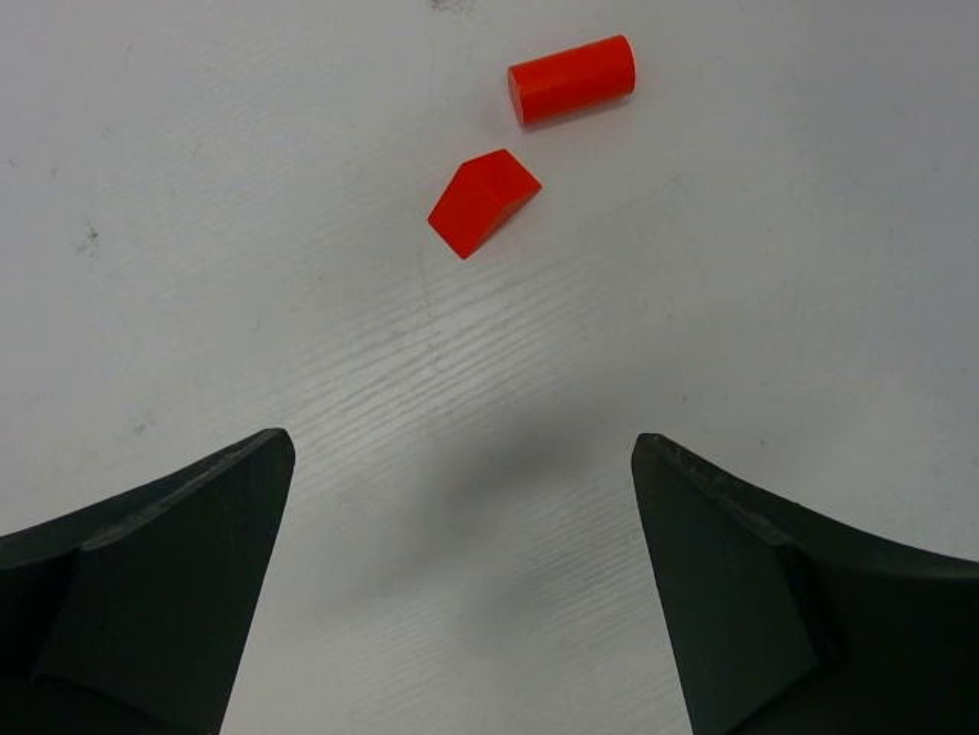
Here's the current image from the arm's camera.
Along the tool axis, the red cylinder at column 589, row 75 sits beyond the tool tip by 6.7 in.
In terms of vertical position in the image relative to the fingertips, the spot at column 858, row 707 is further down.
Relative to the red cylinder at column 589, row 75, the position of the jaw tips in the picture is lower.
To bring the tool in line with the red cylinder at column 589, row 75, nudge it right.
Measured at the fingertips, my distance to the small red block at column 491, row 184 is 5.3 in.
